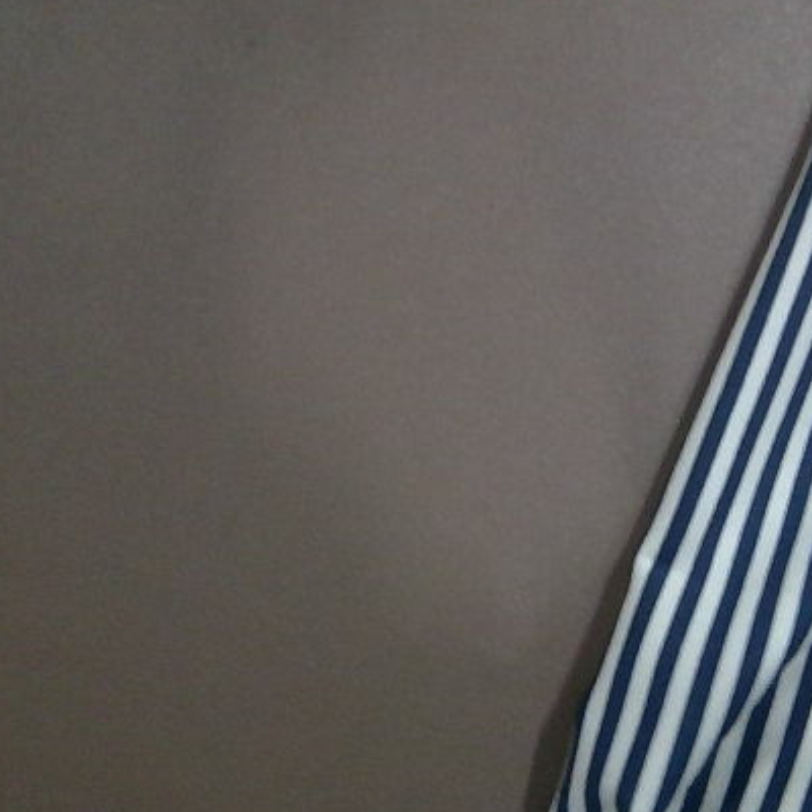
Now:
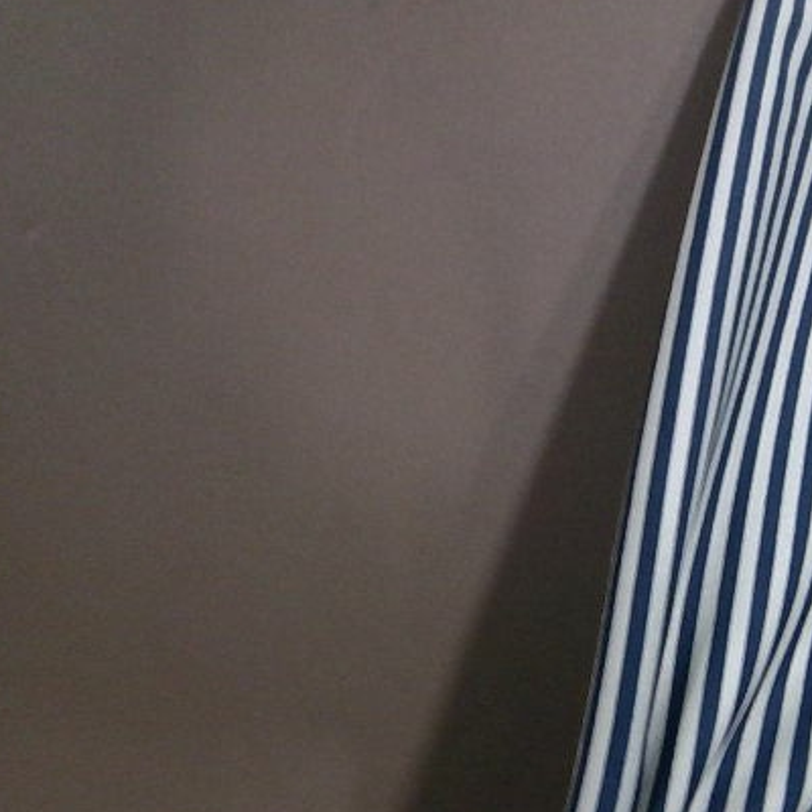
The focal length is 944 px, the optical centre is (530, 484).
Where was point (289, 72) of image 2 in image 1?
[141, 127]
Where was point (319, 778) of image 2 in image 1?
out of view
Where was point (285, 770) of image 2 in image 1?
out of view
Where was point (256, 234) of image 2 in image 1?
[87, 343]
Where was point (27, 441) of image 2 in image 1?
out of view
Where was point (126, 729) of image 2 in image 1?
out of view
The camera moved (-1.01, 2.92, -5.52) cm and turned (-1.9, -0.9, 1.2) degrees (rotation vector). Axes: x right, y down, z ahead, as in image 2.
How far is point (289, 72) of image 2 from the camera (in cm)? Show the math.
Same point in image 1: (141, 127)
Lens distortion: small
Corrected for the turn = (141, 127) rotated by (1.9, 0.9, -1.2) degrees = (146, 101)
Shift in x = 146 − 289 = -143 px
Pixels from centre = 146 − 530 = -384 px
Depth = (focal length × move right − pixels from centre × move ahead) / shift = (944 × (-1.01) − (-384) × (-5.52)) / (-143) = (-953.44 − 2119.68) / (-143) = -3073.12 / (-143) = 21.5 cm
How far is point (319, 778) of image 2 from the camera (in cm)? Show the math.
Same point in image 1: out of view, so can't triangulate
Estimated depth ≈ 20.9 cm
